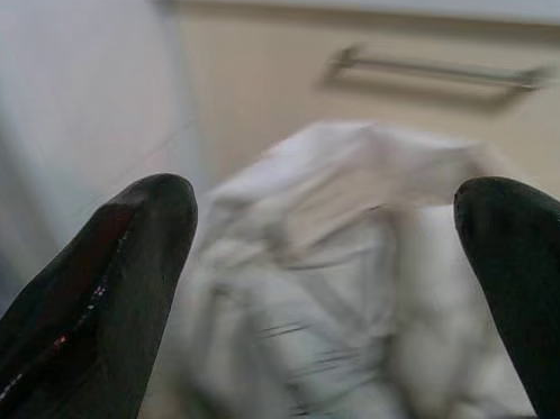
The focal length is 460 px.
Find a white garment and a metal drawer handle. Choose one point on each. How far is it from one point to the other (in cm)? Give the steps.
White garment: pixel (286, 312), depth ≈ 36.0 cm
Metal drawer handle: pixel (524, 79), depth ≈ 37.6 cm
Gap in the image plane ≈ 27.2 cm
Depth gap = 37.6 − 36.0 = 1.6 cm
Distance = √(gap in the image plane² + depth gap²) = √(27.2² + 1.6²) = 27.2 cm
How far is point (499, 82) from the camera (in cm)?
38.6
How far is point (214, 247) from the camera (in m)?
0.399
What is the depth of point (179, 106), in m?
0.601
